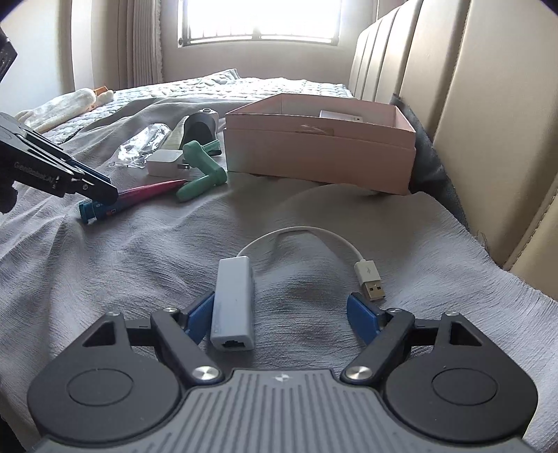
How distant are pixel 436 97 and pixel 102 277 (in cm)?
37.1

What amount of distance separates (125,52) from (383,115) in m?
2.586

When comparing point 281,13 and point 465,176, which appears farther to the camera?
point 281,13

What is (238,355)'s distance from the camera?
0.127 meters

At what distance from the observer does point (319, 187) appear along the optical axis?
0.245m

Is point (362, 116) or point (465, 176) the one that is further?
point (362, 116)

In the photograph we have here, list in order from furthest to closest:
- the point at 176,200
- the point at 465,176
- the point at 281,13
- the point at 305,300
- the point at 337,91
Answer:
the point at 281,13 → the point at 337,91 → the point at 176,200 → the point at 465,176 → the point at 305,300

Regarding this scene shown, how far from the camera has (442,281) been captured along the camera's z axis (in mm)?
135

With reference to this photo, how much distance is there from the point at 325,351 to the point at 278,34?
7.716 ft

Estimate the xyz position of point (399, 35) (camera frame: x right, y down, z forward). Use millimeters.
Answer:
(231, -393, 364)

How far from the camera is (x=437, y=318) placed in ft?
0.380

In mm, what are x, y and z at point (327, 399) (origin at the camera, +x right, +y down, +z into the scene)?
(10, 36, 48)

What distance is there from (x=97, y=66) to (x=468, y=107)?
2.603 metres

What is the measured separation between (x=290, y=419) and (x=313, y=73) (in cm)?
226.7

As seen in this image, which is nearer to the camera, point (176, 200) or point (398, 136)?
point (398, 136)

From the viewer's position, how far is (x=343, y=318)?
147 millimetres

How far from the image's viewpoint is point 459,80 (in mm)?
182

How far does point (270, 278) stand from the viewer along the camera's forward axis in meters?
0.168

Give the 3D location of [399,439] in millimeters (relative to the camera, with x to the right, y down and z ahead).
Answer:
(22, 39, 34)

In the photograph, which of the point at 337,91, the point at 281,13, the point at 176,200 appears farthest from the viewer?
the point at 281,13

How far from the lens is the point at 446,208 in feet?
0.650

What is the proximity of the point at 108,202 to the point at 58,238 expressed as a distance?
62 mm

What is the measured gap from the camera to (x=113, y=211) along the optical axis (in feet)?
0.684
